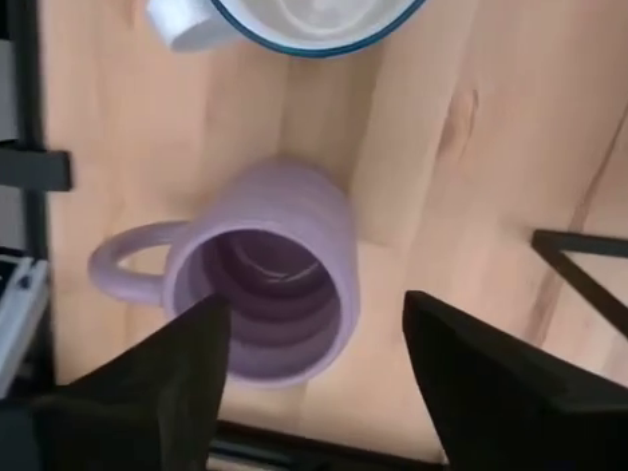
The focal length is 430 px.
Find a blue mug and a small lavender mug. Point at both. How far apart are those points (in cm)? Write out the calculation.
Blue mug: pixel (312, 23), depth ≈ 13.4 cm
Small lavender mug: pixel (264, 250), depth ≈ 26.8 cm
Gap across the image ≈ 7.9 cm
Depth gap = 26.8 - 13.4 = 13.4 cm
Total distance = √(gap across the image² + depth gap²) = √(7.9² + 13.4²) = 15.6 cm
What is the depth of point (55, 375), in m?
0.345
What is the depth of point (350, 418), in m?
0.319
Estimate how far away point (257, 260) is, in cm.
26.9
